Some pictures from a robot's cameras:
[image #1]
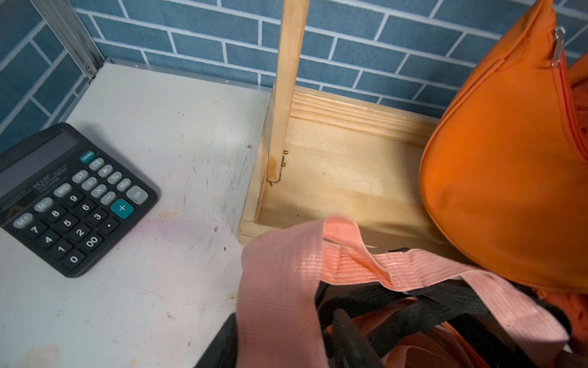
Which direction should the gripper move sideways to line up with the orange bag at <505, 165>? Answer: right
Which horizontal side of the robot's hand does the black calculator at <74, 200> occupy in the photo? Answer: left
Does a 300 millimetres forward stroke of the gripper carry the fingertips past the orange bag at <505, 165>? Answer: Yes.
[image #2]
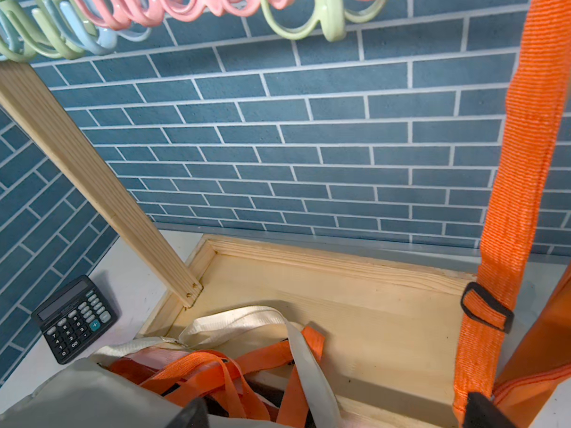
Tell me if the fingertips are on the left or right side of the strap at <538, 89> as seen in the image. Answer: left
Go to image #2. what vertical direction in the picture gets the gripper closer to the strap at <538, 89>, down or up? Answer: up
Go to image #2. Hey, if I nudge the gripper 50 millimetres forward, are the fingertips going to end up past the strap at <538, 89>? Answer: No.
